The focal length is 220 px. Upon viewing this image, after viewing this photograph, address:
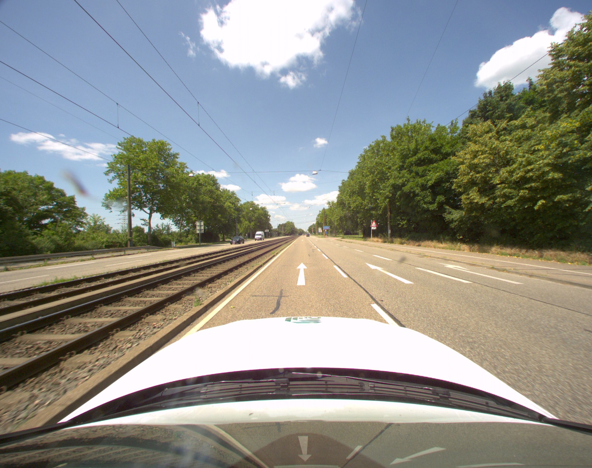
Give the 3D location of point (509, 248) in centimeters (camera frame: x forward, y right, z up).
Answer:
(1236, 1169, -85)

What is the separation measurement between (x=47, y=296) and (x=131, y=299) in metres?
3.00

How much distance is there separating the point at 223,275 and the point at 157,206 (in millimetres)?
32414

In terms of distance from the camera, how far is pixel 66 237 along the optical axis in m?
21.9

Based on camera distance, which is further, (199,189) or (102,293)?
(199,189)

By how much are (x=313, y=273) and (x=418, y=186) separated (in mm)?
16807

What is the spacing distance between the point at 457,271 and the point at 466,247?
892cm

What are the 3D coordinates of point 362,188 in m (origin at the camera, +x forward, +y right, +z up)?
(38.88, 10.87, 7.57)

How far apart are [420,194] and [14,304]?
77.5 feet

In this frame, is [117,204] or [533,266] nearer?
[533,266]

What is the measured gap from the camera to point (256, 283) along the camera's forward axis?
694cm

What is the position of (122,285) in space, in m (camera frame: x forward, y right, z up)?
(6.56, -5.26, -1.56)

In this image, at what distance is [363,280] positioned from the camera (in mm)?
7367

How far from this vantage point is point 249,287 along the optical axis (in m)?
6.47

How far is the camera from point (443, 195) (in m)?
18.8

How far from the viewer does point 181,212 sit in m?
39.1

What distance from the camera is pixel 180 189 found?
37646 millimetres

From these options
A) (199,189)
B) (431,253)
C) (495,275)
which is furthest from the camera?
(199,189)

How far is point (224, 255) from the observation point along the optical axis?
1686cm

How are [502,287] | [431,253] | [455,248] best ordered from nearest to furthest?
1. [502,287]
2. [431,253]
3. [455,248]

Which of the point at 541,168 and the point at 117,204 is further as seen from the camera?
the point at 117,204

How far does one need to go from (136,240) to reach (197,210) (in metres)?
15.1

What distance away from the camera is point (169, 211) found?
35.0 m
